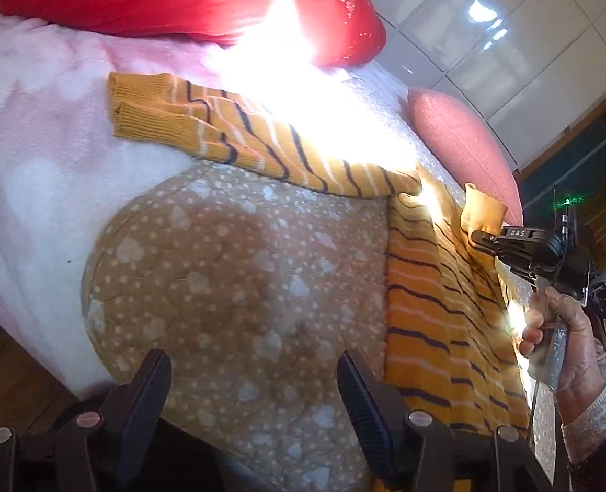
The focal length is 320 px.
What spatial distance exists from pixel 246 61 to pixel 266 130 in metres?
0.173

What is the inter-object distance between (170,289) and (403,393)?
14.6 centimetres

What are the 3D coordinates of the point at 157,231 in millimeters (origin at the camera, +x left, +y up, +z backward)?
(71, 8, -147)

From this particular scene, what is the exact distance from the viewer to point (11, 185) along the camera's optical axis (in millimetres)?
116

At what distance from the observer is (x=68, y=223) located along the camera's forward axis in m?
0.129

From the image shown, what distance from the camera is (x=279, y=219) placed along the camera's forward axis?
8.17 inches

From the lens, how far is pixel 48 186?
126mm

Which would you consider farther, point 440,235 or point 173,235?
point 440,235

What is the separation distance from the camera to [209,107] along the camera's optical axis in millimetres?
223

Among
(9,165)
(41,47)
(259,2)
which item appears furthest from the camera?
(259,2)

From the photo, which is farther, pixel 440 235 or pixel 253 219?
pixel 440 235

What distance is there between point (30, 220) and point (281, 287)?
0.143 metres

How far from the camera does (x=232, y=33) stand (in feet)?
1.035

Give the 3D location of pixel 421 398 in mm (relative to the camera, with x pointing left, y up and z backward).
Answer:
(-76, -90, -172)

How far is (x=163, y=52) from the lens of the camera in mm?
272

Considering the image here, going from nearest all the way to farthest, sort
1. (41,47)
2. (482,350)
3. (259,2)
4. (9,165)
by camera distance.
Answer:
1. (9,165)
2. (41,47)
3. (259,2)
4. (482,350)

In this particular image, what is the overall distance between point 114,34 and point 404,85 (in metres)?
1.366

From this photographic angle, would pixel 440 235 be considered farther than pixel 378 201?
Yes

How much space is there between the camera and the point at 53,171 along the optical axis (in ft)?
0.421

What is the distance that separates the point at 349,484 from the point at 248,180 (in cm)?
20.8

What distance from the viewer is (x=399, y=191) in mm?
348

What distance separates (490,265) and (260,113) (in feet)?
1.350

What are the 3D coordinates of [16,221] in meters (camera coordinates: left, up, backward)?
(0.146, 0.017, -0.117)
